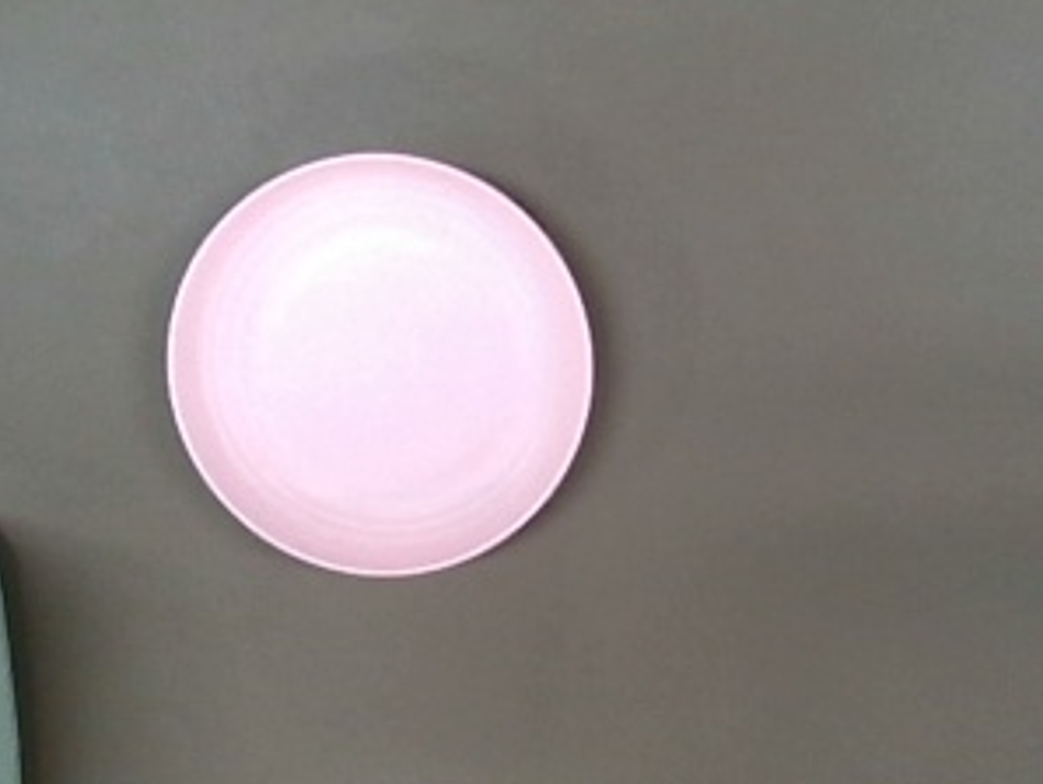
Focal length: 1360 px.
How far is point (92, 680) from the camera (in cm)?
67.7
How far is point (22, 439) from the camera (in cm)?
66.3
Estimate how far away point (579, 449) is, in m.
0.666
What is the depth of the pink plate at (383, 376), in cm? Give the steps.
Real span ≈ 20.2 cm
Edges: (379, 155), (379, 575)
Span in the image = 575 - 155 = 420 px
Distance from the camera = focal length * real span / span in the image = 1360 * 20.2 / 420 = 65.4 cm
